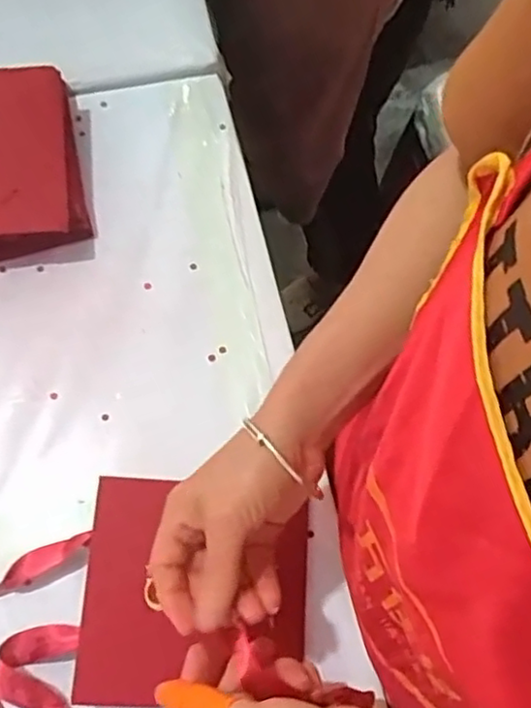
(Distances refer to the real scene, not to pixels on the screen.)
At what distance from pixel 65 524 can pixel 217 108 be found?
0.360m

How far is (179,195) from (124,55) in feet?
0.444

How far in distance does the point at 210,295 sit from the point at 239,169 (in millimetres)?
118

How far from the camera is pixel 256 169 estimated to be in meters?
0.946

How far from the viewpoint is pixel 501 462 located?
0.190 m

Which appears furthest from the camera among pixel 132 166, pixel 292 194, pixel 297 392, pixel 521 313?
pixel 292 194

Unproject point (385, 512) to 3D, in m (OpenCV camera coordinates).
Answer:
(0.055, 0.074, 0.295)

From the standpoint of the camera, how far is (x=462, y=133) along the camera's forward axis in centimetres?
32.4

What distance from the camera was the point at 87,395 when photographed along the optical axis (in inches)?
18.64

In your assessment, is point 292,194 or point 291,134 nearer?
point 291,134

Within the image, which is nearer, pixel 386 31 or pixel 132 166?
pixel 132 166

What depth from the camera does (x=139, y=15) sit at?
606 millimetres

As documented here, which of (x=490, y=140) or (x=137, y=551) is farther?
(x=137, y=551)

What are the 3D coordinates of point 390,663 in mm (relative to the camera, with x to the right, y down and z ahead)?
(72, 180, 359)

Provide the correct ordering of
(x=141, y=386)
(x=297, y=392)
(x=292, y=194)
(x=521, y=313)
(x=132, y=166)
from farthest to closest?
(x=292, y=194) > (x=132, y=166) > (x=141, y=386) > (x=297, y=392) > (x=521, y=313)

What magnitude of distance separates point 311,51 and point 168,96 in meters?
0.191

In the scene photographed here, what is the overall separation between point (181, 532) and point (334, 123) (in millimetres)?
584

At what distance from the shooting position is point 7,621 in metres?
0.411

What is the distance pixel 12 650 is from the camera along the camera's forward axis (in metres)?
0.397

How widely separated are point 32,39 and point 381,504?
48.7 centimetres

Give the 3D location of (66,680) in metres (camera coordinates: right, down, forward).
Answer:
(-0.123, 0.204, 0.395)

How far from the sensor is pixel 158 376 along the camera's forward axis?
1.581ft

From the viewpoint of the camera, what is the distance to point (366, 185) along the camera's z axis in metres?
1.254
